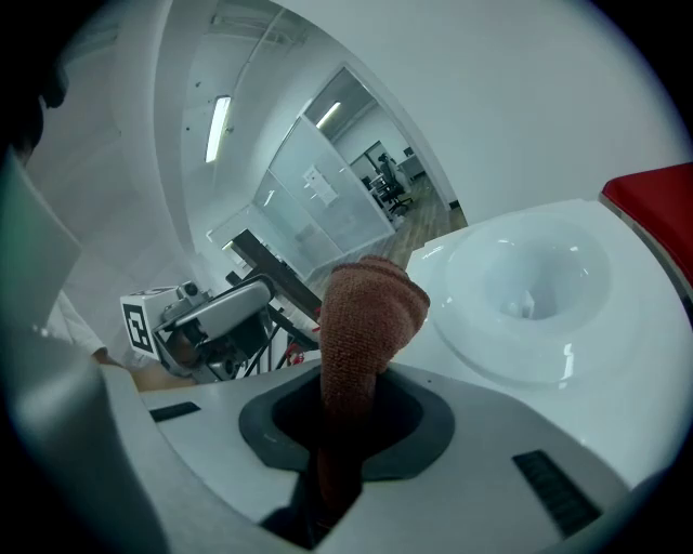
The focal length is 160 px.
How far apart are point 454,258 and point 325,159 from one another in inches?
105.83

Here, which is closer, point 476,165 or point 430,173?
point 476,165

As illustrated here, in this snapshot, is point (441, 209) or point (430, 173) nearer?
point (430, 173)

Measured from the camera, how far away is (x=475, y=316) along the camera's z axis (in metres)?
0.110

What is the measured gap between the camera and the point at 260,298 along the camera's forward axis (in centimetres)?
15.5

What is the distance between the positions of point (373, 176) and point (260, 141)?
3704 millimetres

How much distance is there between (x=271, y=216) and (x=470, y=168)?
411.4cm

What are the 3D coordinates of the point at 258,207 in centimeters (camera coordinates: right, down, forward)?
(-222.3, -170.9, 346.5)

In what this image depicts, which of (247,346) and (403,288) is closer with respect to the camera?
(403,288)

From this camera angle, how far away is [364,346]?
0.240 feet

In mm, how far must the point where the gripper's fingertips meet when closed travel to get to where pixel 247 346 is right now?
156

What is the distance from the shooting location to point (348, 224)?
2878mm

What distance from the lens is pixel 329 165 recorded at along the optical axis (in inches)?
85.82

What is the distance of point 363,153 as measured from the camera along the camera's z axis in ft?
14.550

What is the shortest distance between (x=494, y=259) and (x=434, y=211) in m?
2.538

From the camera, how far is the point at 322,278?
3455mm

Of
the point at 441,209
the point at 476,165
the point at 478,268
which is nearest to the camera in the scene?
the point at 478,268

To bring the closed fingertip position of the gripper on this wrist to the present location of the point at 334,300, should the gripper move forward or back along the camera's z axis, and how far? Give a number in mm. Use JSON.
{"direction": "back", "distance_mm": 25}

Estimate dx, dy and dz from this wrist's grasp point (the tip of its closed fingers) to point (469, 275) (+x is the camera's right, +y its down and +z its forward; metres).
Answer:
(0.122, -0.055, 0.031)

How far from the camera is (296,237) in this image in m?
3.738

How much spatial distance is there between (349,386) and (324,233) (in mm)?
3370

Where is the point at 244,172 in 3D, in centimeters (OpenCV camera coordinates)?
(-228.7, -227.4, 279.9)

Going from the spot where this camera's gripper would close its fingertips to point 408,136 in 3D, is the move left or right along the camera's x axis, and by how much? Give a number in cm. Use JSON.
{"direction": "right", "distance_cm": 70.5}

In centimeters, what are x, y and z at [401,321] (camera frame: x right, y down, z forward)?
(2.7, 2.3, 8.2)

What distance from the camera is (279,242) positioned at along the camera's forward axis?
385.5 centimetres

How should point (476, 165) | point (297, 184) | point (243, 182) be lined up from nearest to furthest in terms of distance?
1. point (476, 165)
2. point (297, 184)
3. point (243, 182)

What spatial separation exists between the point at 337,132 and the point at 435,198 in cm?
392.4
